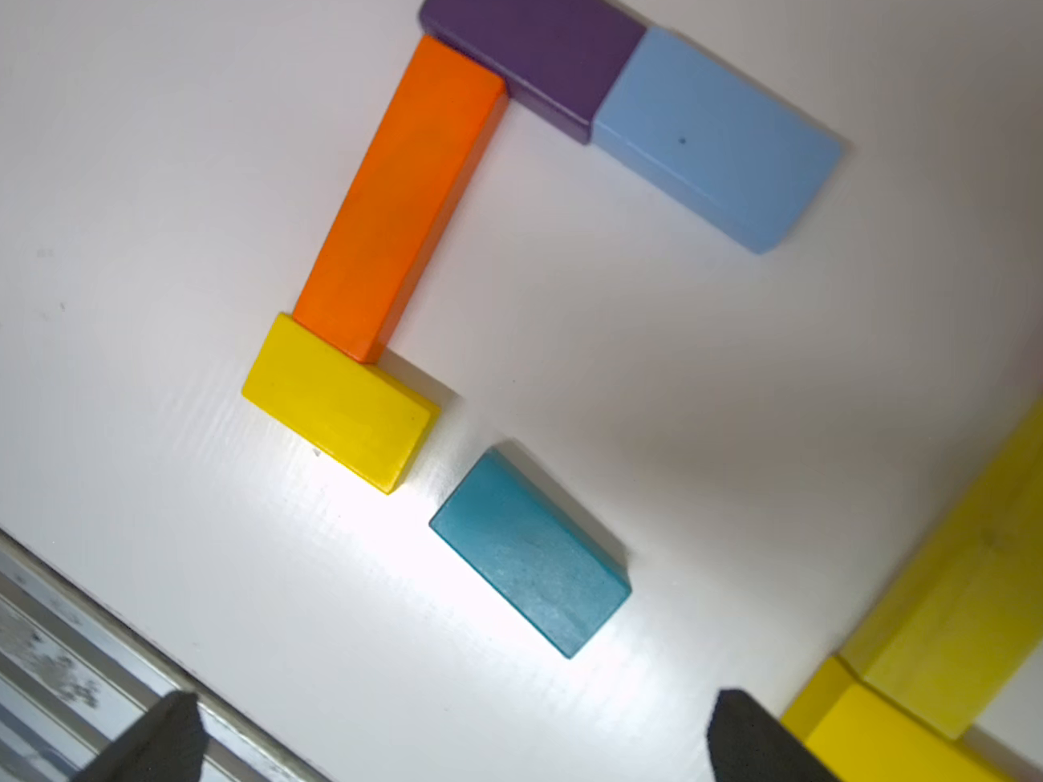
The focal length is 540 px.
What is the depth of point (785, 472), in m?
0.167
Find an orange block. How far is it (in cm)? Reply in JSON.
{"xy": [399, 199], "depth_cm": 16.7}
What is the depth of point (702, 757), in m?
0.178
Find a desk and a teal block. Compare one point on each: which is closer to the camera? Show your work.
Desk: pixel (46, 159), depth ≈ 20.0 cm
Teal block: pixel (529, 553), depth ≈ 16.8 cm
Comparison: 16.8 < 20.0
Closer: teal block
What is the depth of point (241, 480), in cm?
19.8
